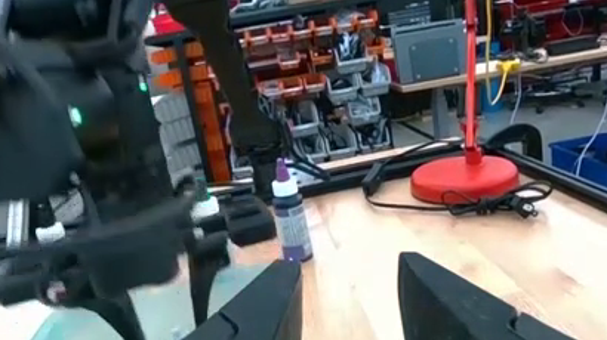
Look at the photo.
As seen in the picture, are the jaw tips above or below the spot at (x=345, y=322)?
above

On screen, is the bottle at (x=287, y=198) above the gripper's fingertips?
yes

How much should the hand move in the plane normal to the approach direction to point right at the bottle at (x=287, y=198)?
left: 2.9 cm, then down: 13.6 cm

